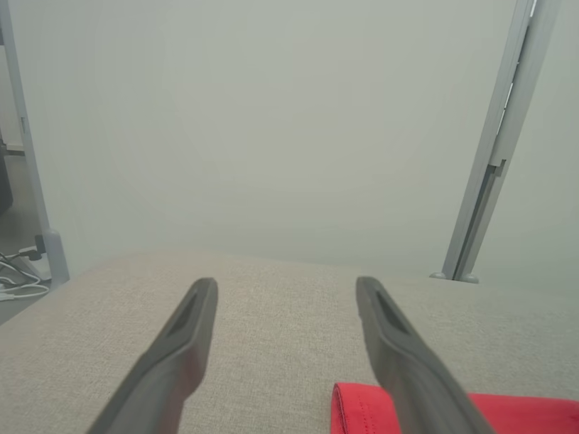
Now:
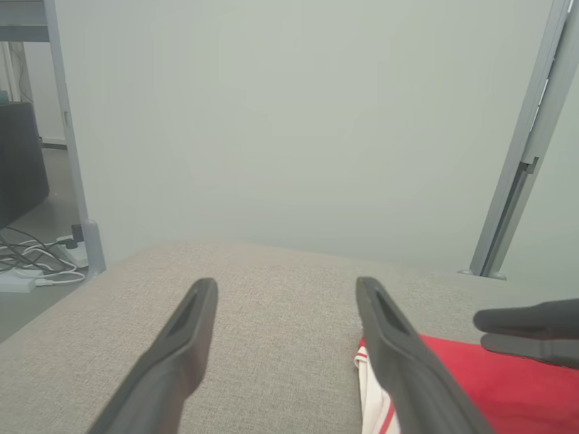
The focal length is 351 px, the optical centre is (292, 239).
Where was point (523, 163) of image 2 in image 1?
[491, 165]
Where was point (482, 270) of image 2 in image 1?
[454, 274]
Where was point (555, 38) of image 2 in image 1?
[518, 42]
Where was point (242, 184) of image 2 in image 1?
[211, 190]
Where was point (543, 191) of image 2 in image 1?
[511, 193]
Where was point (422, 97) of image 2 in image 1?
[390, 101]
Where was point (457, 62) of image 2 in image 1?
[424, 66]
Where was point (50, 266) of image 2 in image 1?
[12, 279]
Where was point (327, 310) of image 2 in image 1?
[294, 323]
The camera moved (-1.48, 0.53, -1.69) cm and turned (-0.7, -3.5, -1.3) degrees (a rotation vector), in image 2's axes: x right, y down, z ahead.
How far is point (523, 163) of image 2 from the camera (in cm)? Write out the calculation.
Match in image 1: (491, 165)
Lens distortion: small
Without the rotation = (491, 165) rotated by (0.7, 3.5, 1.3) degrees = (523, 163)
Shift in x = 523 - 523 = 0 px, too small to triangulate
Depth by eye: about 68.5 cm
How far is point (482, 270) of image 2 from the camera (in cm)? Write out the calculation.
Match in image 1: (454, 274)
Lens distortion: small
Without the rotation = (454, 274) rotated by (0.7, 3.5, 1.3) degrees = (480, 275)
Shift in y = 275 - 270 = 5 px, too small to triangulate
Depth by eye: about 78.7 cm
